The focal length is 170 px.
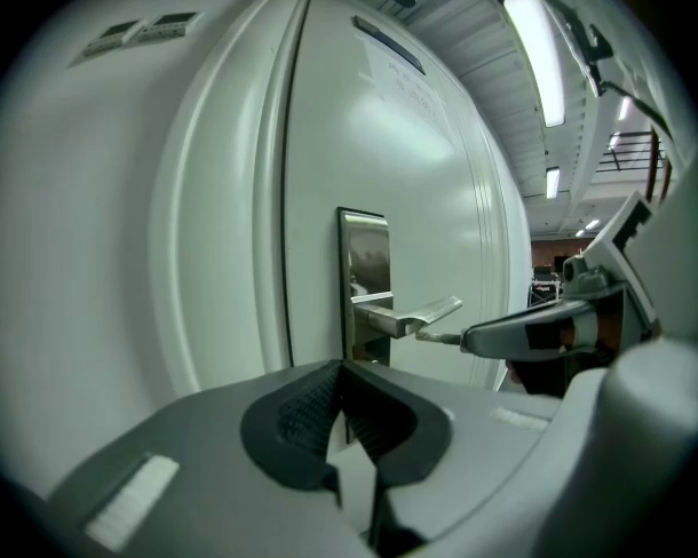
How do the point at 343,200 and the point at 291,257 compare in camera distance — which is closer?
the point at 291,257

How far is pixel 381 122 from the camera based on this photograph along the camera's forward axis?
0.22m

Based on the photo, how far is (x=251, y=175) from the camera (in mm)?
128

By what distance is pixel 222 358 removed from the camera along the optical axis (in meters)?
0.11

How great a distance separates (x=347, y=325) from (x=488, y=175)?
87.8 cm

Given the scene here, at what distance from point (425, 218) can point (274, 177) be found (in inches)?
9.41

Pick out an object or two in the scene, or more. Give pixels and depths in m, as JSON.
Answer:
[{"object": "plate", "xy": [364, 250], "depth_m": 0.189}]

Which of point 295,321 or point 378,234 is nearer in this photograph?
point 295,321

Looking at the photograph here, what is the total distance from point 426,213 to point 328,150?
19.1cm

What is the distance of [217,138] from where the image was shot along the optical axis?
0.10 metres

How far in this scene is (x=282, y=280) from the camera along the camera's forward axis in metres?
0.15

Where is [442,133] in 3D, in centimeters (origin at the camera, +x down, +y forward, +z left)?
(-37.8, 33.8, -24.4)

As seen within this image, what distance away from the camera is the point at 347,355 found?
187 millimetres

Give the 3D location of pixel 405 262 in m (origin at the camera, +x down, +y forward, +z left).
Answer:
(-0.024, 0.244, -0.082)

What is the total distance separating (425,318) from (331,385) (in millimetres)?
115

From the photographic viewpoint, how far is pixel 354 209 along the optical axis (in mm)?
190

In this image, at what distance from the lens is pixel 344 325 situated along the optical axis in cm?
18.4
